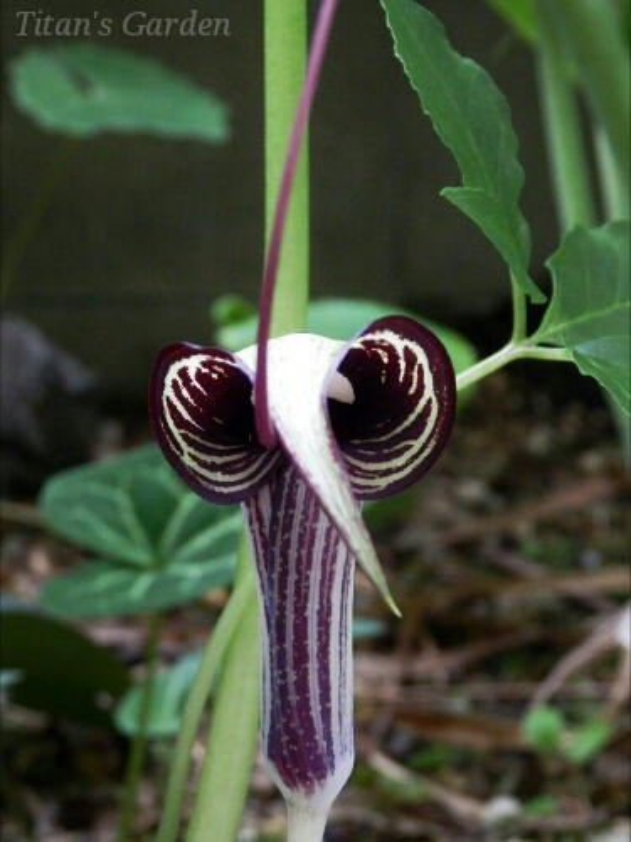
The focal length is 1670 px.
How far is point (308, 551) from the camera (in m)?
0.318
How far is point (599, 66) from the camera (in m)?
0.500
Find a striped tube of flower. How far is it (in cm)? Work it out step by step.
Pixel: (307, 509)
Opposite edges: (302, 837), (312, 337)
Size in the image = √((312 - 302)² + (837 - 337)²) = 500 px
True size ≈ 9.2 cm
Distance from the camera = focal length · true size / size in the image = 1670 · 9.2 / 500 = 30.7 cm
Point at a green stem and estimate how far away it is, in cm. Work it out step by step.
Pixel: (507, 359)
Opposite edges: (456, 378), (567, 349)
Size in the image = √((567 - 456)² + (378 - 349)²) = 115 px
True size ≈ 2.5 cm
Distance from the camera = focal length · true size / size in the image = 1670 · 2.5 / 115 = 36.3 cm
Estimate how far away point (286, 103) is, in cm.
37.6
